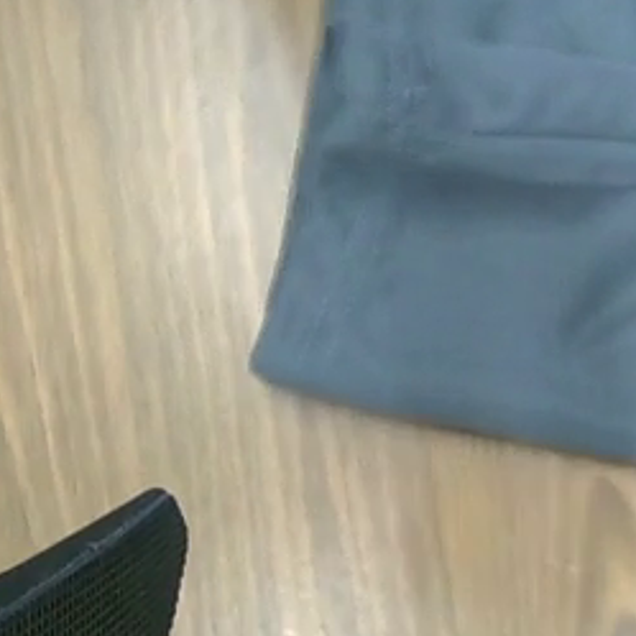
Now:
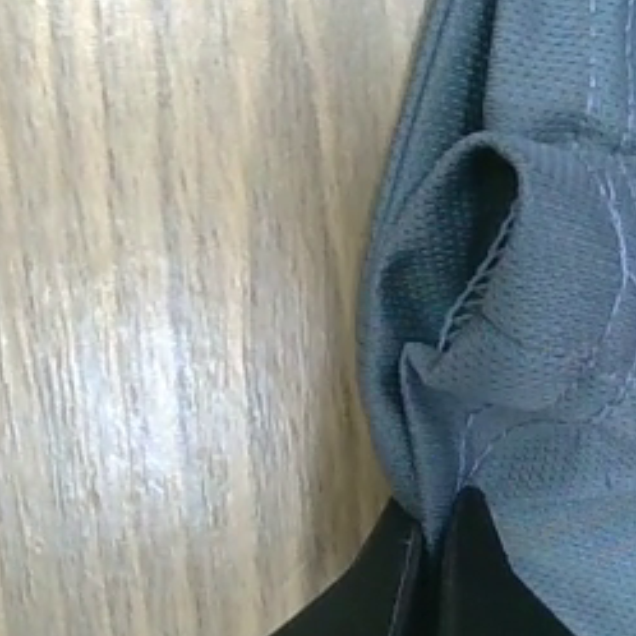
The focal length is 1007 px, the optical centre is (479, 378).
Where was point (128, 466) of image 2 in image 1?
[187, 247]
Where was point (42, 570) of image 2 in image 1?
[143, 315]
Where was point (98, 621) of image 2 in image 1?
[174, 344]
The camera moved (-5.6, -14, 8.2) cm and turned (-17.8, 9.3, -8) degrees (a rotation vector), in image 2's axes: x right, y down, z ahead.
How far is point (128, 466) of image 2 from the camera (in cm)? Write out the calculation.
Same point in image 1: (187, 247)
Lens distortion: small
Corrected for the turn = (187, 247) rotated by (17.8, -9.3, 8) degrees = (5, -179)
Parallax in y = -179 − 466 = -645 px
Pixels from centre = -179 − 378 = -557 px
Depth = (focal length × move down − pixels from centre × move ahead) ÷ parallax = (1007 × (-14) − (-557) × 8.2) ÷ (-645) = (-14098 − (-4567.4)) ÷ (-645) = -9530.6 ÷ (-645) = 14.8 cm
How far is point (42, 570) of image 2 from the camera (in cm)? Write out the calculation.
Same point in image 1: (143, 315)
Lens distortion: small
Corrected for the turn = (143, 315) rotated by (17.8, -9.3, 8) degrees = (-51, -102)
Parallax in y = -102 − 570 = -672 px
Pixels from centre = -102 − 378 = -480 px
Depth = (focal length × move down − pixels from centre × move ahead) ÷ parallax = (1007 × (-14) − (-480) × 8.2) ÷ (-672) = (-14098 − (-3936)) ÷ (-672) = -10162 ÷ (-672) = 15.1 cm
